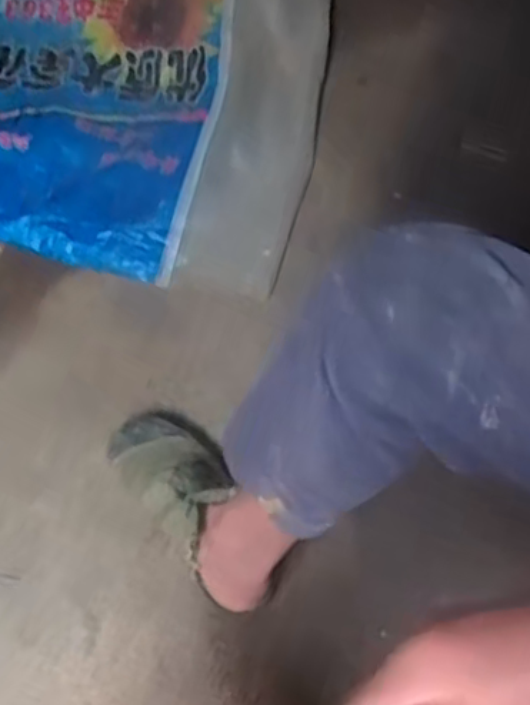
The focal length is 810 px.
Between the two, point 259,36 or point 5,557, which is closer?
point 5,557

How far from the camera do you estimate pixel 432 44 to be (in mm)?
1216

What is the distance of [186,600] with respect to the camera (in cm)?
87.7

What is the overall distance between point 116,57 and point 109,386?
516 mm

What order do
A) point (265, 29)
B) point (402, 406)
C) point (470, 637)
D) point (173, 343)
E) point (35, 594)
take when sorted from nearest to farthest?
point (470, 637) → point (402, 406) → point (35, 594) → point (173, 343) → point (265, 29)

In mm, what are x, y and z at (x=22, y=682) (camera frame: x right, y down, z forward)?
(-245, 337, 858)

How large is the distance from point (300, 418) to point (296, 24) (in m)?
0.76

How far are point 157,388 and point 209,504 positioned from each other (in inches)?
8.93

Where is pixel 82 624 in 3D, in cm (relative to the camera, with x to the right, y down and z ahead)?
(-19.1, 28.8, 88.3)

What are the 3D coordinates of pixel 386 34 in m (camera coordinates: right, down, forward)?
(0.181, -0.473, 1.199)

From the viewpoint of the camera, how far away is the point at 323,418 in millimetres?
581

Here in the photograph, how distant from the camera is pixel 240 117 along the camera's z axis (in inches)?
44.72

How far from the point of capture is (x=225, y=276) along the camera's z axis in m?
1.04

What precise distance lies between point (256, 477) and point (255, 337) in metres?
0.32

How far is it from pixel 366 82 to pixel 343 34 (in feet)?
0.27

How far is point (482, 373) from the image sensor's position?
1.526 feet

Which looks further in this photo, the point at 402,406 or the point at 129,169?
the point at 129,169

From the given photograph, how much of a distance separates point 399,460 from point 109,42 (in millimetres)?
910

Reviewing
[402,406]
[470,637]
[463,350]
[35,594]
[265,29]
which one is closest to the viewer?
[470,637]

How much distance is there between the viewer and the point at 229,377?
0.98 m

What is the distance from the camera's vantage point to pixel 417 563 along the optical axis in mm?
849

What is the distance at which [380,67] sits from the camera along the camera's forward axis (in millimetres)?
1205

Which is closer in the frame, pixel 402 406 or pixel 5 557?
pixel 402 406
